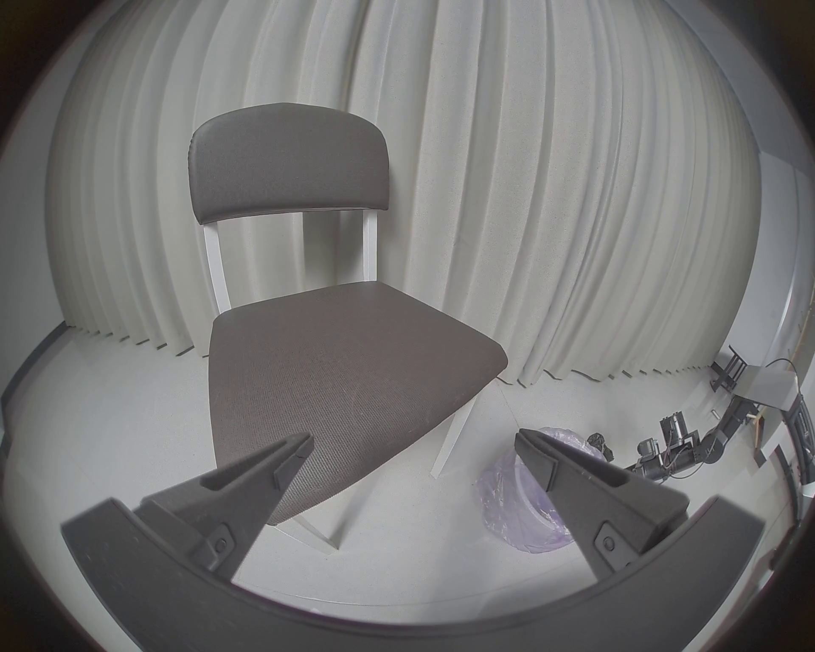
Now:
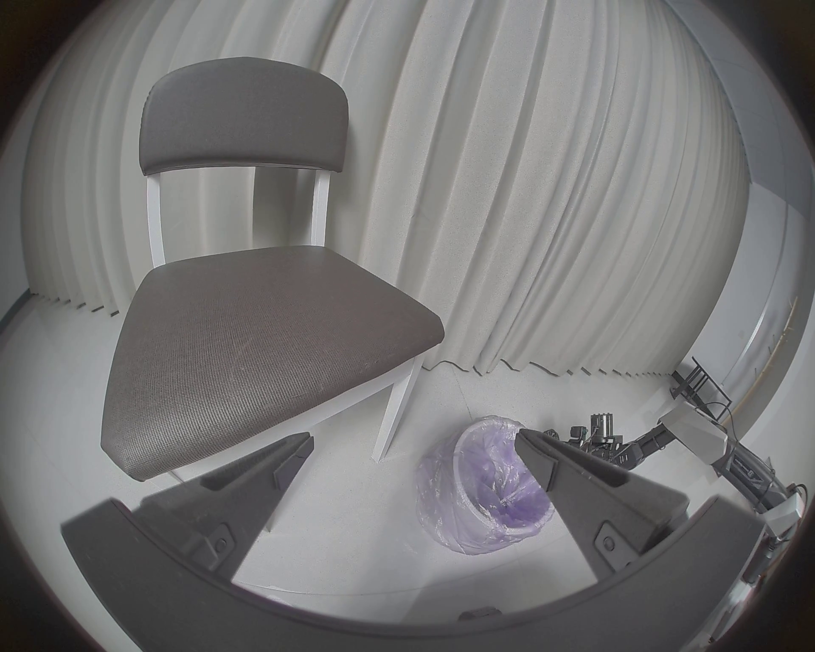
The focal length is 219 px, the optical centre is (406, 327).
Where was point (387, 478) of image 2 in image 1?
[447, 492]
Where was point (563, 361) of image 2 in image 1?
[603, 366]
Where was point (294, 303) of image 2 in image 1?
[379, 345]
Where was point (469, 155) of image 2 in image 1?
[499, 179]
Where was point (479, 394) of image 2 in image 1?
[526, 406]
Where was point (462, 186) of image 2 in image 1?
[495, 209]
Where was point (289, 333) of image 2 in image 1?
[386, 375]
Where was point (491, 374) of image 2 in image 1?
[535, 385]
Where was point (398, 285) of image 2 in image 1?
[445, 309]
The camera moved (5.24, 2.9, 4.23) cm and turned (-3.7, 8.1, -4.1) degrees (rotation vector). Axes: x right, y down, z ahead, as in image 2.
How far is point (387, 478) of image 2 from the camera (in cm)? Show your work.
In image 1: (447, 492)
Lens distortion: too large to triangulate
Depth by eye ≈ 47.4 cm
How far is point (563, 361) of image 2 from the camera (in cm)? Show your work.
In image 1: (603, 366)
Lens distortion: too large to triangulate
Depth by eye ≈ 93.0 cm
